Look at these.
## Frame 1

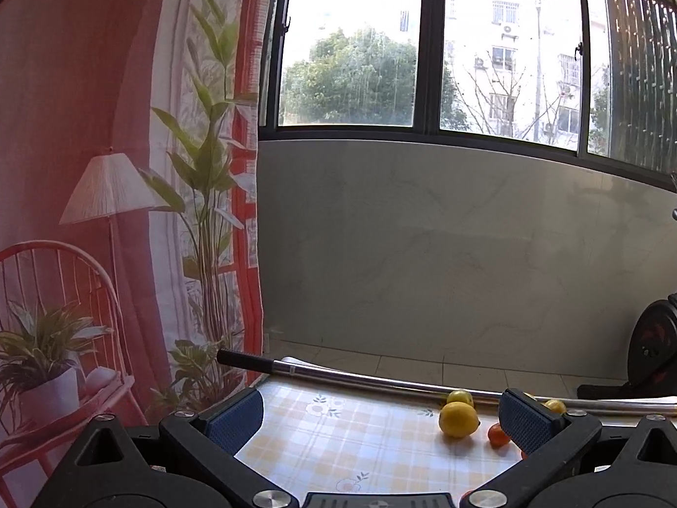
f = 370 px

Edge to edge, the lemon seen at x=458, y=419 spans 6.2 cm.
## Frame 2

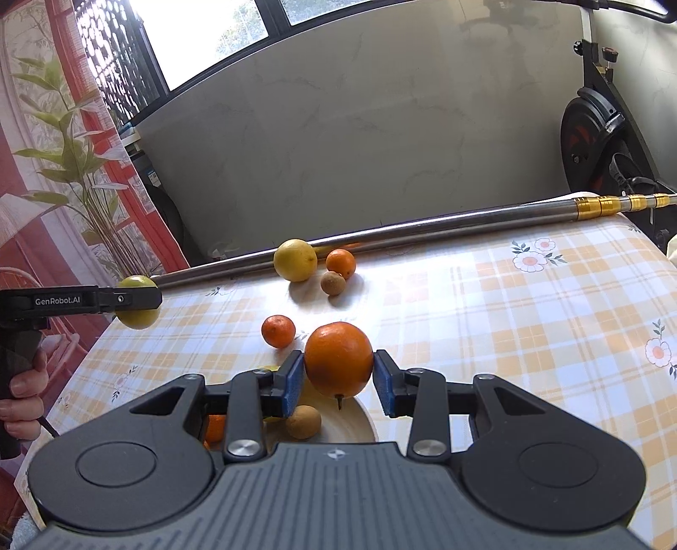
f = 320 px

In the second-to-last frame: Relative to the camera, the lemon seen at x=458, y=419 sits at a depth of 52.8 cm.
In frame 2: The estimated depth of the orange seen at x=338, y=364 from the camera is 13.0 cm.
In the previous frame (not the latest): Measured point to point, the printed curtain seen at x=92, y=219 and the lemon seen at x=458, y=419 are 73.0 cm apart.
